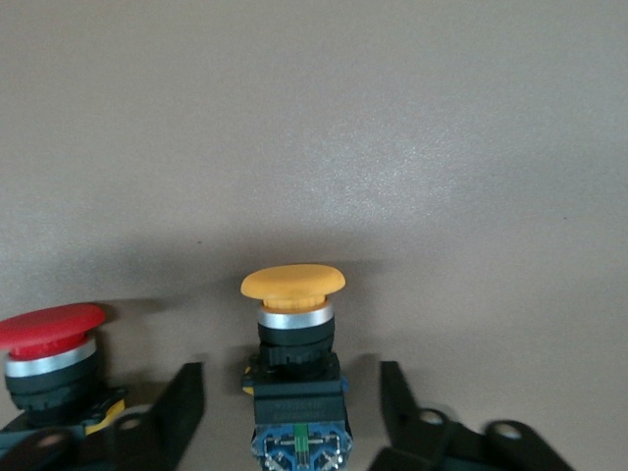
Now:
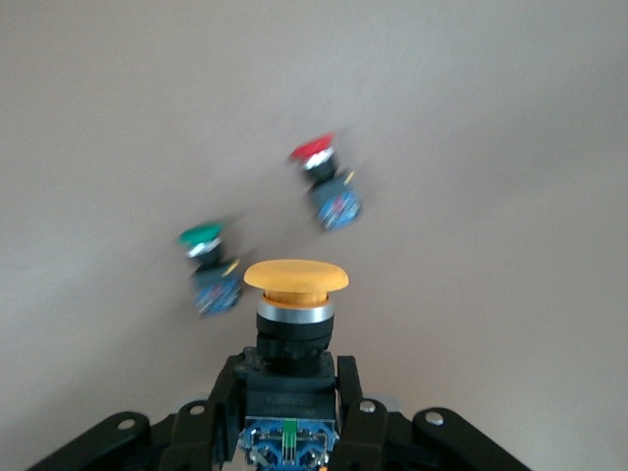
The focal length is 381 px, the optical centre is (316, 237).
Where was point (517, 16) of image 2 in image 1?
[557, 206]
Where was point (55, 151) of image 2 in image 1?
out of view
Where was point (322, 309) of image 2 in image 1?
moved
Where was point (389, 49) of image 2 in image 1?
[285, 186]
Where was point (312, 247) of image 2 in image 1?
out of view
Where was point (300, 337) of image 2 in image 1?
moved
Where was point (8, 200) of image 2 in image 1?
out of view
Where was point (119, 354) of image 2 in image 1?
out of view
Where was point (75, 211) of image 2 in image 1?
out of view
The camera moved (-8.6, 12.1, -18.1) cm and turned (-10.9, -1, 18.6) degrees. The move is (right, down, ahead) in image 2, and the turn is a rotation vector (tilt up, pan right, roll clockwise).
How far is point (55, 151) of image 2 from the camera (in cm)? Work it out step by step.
Same point in image 1: out of view, so can't triangulate
Estimated depth ~ 34.0 cm
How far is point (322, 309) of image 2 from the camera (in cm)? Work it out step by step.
Same point in image 1: it moved, so can't triangulate
Estimated depth ~ 13.8 cm
